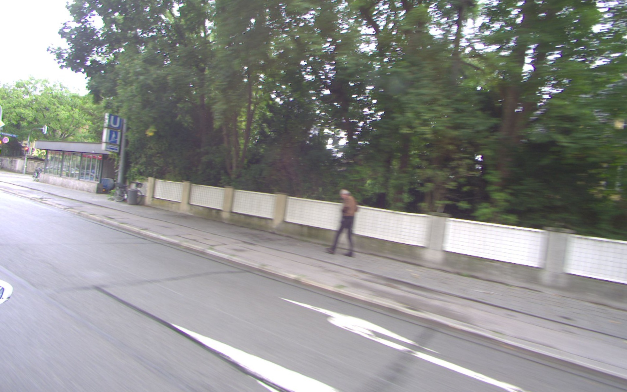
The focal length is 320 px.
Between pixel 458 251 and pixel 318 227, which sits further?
pixel 318 227

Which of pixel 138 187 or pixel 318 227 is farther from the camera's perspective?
pixel 138 187

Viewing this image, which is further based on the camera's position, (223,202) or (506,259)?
(223,202)

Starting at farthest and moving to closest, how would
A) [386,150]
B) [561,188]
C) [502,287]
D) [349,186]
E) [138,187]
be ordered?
[138,187]
[349,186]
[386,150]
[561,188]
[502,287]

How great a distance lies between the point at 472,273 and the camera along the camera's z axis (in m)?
8.63

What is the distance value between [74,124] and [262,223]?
4592 centimetres

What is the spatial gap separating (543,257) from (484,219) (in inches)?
62.3

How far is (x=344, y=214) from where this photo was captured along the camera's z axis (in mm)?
9178

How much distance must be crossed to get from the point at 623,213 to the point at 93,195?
76.7 feet

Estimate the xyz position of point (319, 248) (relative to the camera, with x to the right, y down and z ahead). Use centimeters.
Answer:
(15, 132, 1017)

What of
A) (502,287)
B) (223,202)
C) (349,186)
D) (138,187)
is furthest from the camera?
(138,187)

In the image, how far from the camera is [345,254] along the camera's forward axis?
9457mm

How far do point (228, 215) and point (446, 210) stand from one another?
8522 mm

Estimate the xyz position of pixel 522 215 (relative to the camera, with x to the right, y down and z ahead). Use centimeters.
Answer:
(555, 28, 862)

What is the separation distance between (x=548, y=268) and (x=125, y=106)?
12750 millimetres

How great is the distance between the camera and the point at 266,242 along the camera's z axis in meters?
10.1

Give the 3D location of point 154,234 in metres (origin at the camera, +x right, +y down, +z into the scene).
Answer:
(-4.75, 0.86, 9.54)

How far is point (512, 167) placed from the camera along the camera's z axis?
27.3 ft

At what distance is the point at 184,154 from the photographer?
579 inches

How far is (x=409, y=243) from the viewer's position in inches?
381

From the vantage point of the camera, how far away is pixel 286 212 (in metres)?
12.1

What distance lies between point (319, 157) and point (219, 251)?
15.6 feet

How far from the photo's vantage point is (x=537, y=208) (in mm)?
8105
